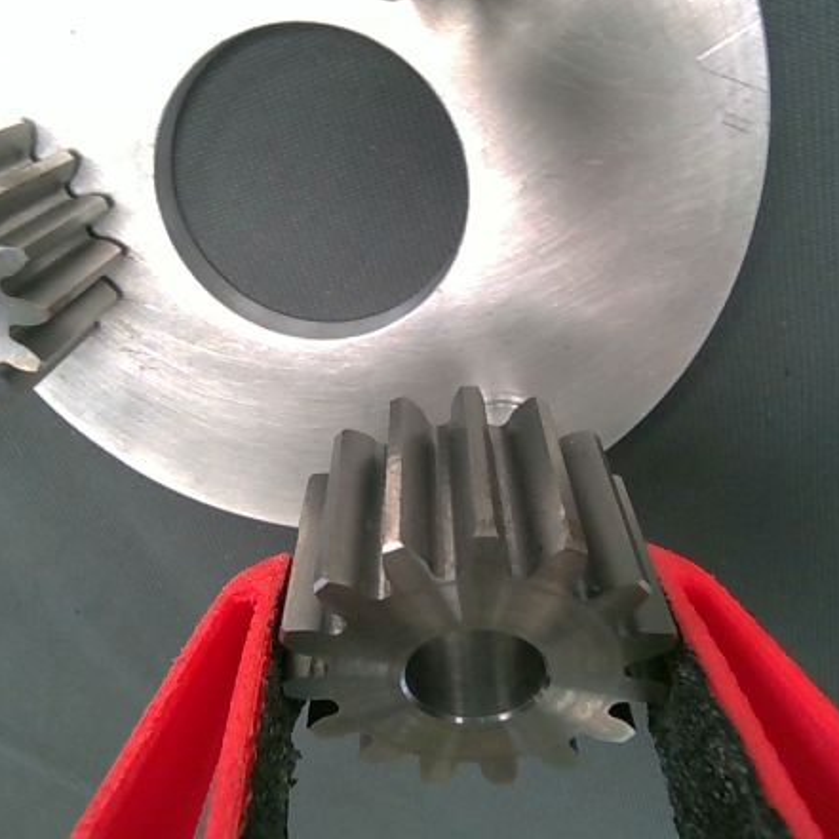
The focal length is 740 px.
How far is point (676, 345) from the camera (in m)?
0.12
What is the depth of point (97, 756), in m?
0.20
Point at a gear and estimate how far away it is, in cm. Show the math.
Pixel: (476, 615)
Edges: (296, 554), (672, 625)
Size in pixels = sqrt((672 - 296)^2 + (625 - 554)^2) = 383 px
Actual size: about 4.2 cm
Depth = focal length * actual size / size in pixels = 740 * 4.2 / 383 = 8.1 cm
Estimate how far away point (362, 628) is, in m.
0.08
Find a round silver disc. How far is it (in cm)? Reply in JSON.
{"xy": [600, 78], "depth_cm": 10.1}
